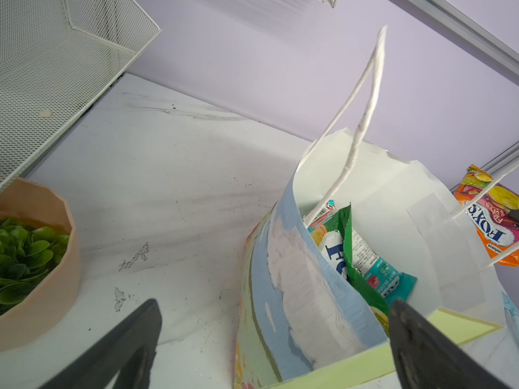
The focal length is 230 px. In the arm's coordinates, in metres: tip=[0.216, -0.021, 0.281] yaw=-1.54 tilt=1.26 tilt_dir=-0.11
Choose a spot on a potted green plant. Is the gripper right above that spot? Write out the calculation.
Potted green plant: at (11, 264)
Going straight down, the gripper lands at: (190, 380)
Offset right in the image: about -0.176 m
Offset up in the image: about 0.057 m
Image right, in the arm's axes = (cos(yaw), sin(yaw)) = (cos(-1.54), sin(-1.54)) = (0.031, -1.000)
Image up, in the arm's axes = (-sin(yaw), cos(yaw)) = (1.000, 0.031)
Move = offset right * image right + offset up * image up = -0.176 * (0.031, -1.000) + 0.057 * (1.000, 0.031) = (0.052, 0.178) m
Goal = tip + move = (0.216, -0.021) + (0.052, 0.178) = (0.268, 0.157) m
Length of the move = sqrt(0.052^2 + 0.178^2) = 0.185 m
Lined up (within 0.02 m)? 0.185 >= 0.02, so no
